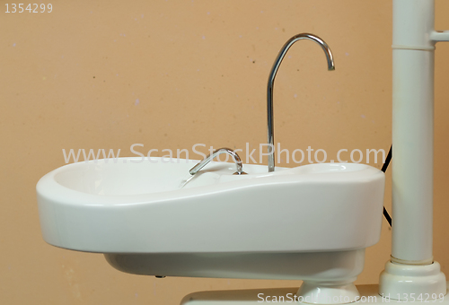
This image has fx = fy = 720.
The distance from the camera to the curved faucet spout at pixel <272, 85> is 939 millimeters.
The z-distance from the camera to the oval sink bowl is 794 millimeters.
The range from the camera to the white pedestal base at pixel <412, 280> is 889 millimeters.
The distance from the camera to the chrome metal fixture at pixel <215, 154> is 995 millimeters.
The point at <83, 225> sits 798 millimeters from the camera.
The additional distance from the camera to the point at <113, 178>, beyond the point at <173, 232>, is 221 millimeters.
From where the picture was taken, the point at <244, 196> is about 789 millimeters away.
